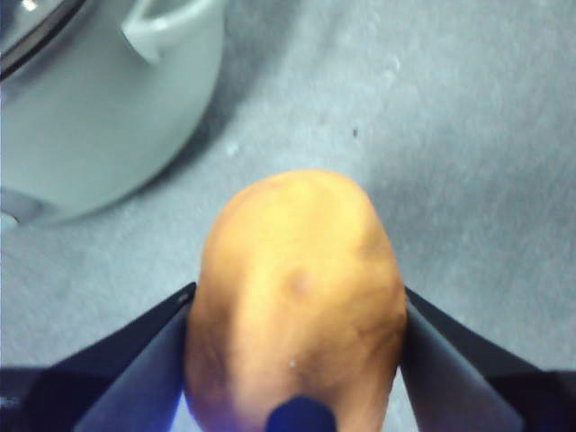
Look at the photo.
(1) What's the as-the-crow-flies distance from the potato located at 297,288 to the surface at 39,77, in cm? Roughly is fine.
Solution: Roughly 14 centimetres.
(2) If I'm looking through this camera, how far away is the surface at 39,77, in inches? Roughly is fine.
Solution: 6 inches.
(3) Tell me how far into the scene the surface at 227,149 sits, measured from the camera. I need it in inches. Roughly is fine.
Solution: Depth: 11 inches.
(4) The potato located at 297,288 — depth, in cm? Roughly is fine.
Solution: Close to 9 centimetres.
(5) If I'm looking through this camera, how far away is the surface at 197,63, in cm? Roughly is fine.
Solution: The camera is 23 centimetres from the surface at 197,63.
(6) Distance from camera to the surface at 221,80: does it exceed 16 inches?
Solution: no
